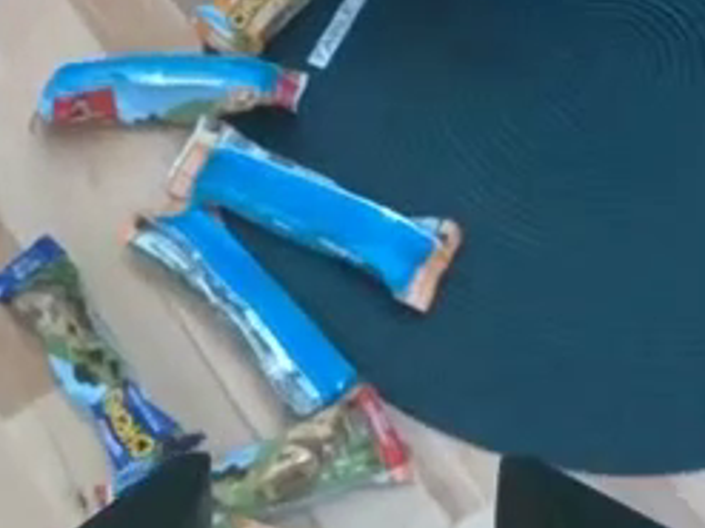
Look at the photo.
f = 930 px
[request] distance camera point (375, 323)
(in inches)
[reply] 16.1 in, roughly.
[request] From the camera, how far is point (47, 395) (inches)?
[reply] It's about 15.7 in away.
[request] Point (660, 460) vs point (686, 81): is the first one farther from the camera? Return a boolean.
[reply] false
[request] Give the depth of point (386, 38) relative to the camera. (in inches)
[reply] That's 18.4 in.
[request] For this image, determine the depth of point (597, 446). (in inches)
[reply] 15.1 in from the camera.
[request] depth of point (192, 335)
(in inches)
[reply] Depth: 16.1 in.
